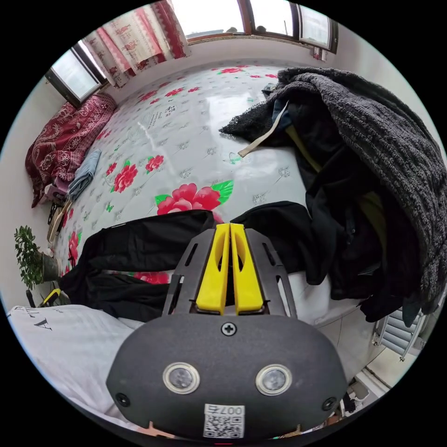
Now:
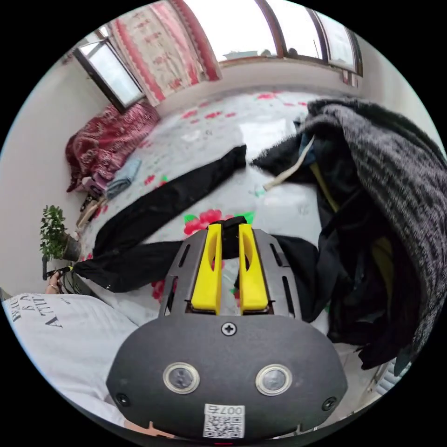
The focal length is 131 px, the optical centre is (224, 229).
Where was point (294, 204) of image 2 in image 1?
[274, 168]
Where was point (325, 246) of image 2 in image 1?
[315, 205]
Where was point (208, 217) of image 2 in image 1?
[182, 193]
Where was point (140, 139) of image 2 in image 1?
[98, 131]
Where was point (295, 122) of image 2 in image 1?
[265, 91]
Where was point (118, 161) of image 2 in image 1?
[77, 158]
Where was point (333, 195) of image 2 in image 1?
[313, 155]
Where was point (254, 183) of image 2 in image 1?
[228, 151]
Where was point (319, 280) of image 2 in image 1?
[316, 239]
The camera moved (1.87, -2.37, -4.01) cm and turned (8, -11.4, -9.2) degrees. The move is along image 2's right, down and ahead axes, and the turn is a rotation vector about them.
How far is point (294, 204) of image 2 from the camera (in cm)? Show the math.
In image 1: (274, 168)
Lens distortion: too large to triangulate
Estimated depth ≈ 35.9 cm
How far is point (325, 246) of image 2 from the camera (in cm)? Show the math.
In image 1: (315, 205)
Lens distortion: too large to triangulate
Estimated depth ≈ 24.9 cm
